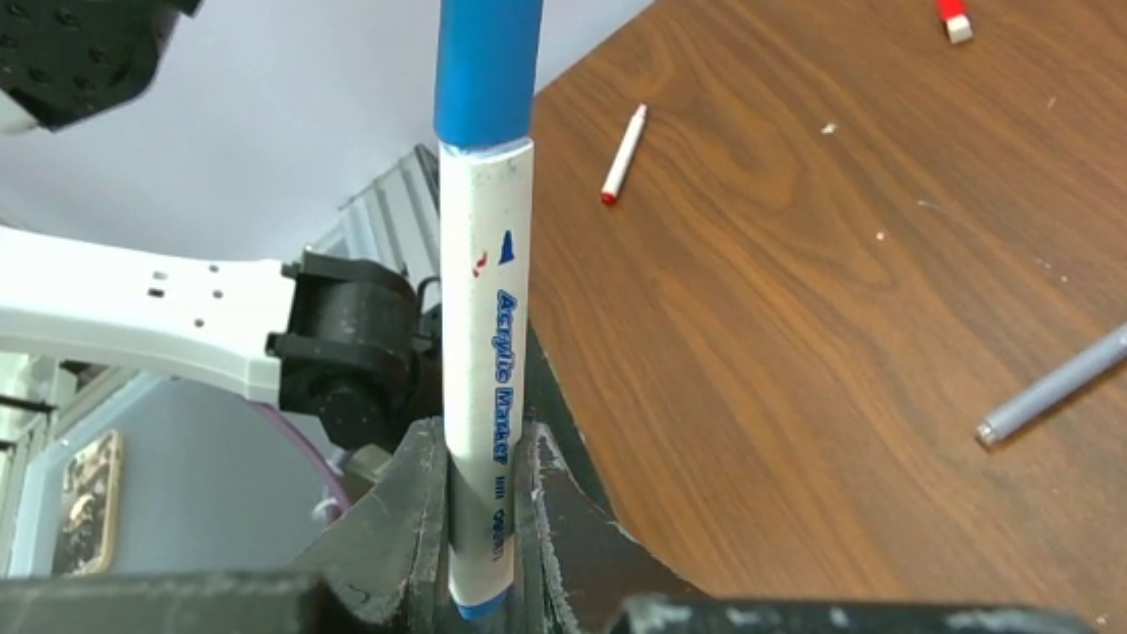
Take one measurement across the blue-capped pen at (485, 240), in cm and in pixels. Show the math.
Actual span: about 1.2 cm
Opposite edges: (442, 238), (529, 242)
Span in pixels = sqrt((529 - 442)^2 + (242 - 238)^2) = 87 px
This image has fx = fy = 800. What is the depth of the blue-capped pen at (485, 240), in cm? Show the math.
Distance from the camera = focal length * actual span / span in pixels = 800 * 1.2 / 87 = 11.0 cm
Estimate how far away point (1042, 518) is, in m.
0.32
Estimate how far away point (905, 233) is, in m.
0.41
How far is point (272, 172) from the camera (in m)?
0.69
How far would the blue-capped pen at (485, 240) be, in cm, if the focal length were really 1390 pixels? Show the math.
Distance from the camera = focal length * actual span / span in pixels = 1390 * 1.2 / 87 = 19.2 cm
